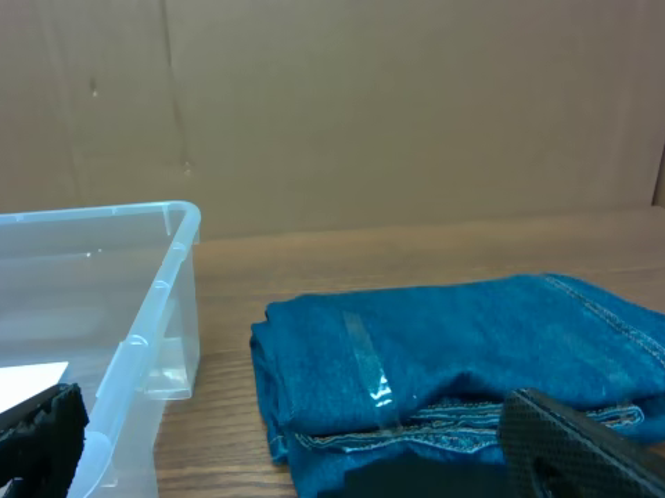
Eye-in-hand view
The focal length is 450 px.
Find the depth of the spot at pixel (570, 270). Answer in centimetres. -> ~52.4 cm
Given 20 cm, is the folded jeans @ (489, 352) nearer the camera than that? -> No
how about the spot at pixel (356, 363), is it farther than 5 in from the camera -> Yes
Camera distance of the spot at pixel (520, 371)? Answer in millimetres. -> ~283 mm
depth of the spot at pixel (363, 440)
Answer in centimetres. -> ~25.2 cm
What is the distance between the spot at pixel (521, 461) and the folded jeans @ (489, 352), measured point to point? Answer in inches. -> ~8.6 in
